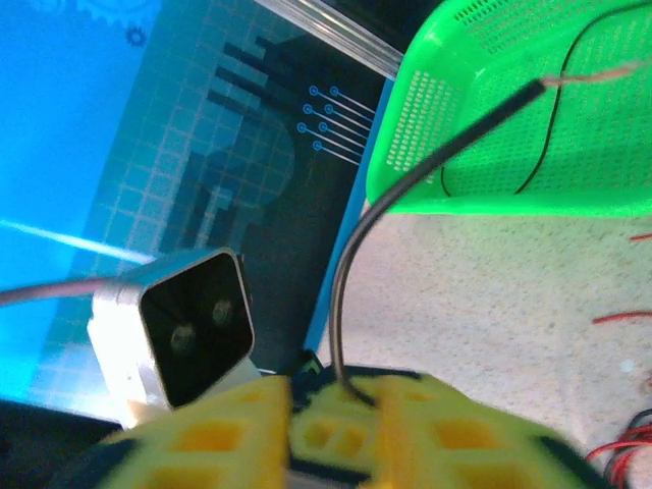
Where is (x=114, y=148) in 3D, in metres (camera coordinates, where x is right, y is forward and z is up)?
(-0.327, 0.607, 0.154)

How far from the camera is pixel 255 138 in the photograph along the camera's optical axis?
695 millimetres

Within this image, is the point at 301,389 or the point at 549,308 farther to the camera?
the point at 549,308

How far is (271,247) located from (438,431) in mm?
663

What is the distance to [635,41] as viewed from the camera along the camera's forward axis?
0.346 metres

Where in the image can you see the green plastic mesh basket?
[439,122]

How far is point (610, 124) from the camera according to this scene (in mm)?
342

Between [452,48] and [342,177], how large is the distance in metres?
0.326

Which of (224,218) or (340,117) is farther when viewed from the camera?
(340,117)

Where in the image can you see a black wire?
(549,131)

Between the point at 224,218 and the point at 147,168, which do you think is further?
the point at 224,218

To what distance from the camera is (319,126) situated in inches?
29.30

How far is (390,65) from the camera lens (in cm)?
77.8

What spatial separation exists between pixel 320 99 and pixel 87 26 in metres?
0.380

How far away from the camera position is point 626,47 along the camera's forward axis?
1.151ft

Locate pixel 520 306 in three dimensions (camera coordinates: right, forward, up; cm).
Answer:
(18.1, 37.3, -5.4)

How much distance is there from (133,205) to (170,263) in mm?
555

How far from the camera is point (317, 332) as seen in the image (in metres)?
0.733

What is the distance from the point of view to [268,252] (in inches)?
28.37
